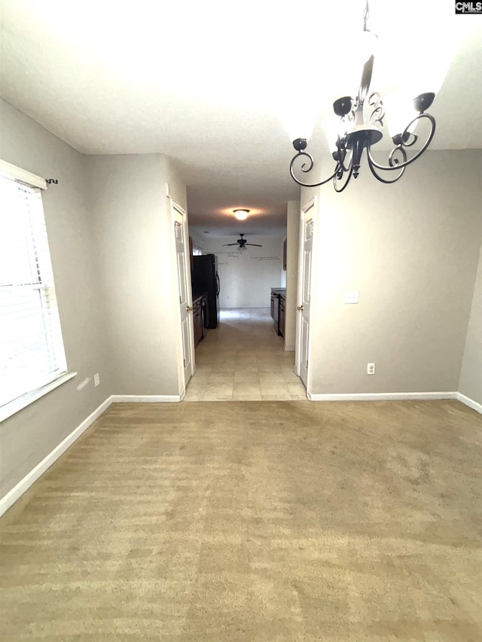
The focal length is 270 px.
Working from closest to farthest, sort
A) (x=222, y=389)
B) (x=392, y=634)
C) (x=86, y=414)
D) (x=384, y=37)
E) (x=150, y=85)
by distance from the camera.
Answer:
(x=392, y=634) → (x=384, y=37) → (x=150, y=85) → (x=86, y=414) → (x=222, y=389)

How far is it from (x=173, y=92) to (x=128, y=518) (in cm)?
266

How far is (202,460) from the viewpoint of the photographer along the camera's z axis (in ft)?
6.92

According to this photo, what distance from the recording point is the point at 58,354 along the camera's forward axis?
2.25 metres

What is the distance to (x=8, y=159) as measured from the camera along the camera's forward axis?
5.76ft

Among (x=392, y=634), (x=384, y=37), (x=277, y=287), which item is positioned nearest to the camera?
(x=392, y=634)

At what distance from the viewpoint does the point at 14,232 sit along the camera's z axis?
1859 mm

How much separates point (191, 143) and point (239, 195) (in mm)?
1774

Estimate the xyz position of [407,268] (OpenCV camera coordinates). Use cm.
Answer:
(171, -54, 275)

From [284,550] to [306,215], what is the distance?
312 centimetres

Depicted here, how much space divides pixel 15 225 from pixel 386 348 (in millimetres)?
3473

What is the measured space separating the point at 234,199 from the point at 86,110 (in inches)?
104

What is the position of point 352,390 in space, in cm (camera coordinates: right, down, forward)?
(126, 78, 301)

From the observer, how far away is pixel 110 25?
1.23 metres

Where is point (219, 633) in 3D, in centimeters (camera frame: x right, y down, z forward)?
(-9, 129, 110)

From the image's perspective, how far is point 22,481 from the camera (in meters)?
1.82

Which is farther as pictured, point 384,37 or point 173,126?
point 173,126

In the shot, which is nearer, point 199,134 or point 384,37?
point 384,37

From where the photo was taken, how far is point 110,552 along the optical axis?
4.69ft

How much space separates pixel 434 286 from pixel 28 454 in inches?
152

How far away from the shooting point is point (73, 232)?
2.41 metres

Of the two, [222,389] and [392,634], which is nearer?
[392,634]

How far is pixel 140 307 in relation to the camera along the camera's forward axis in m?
2.83
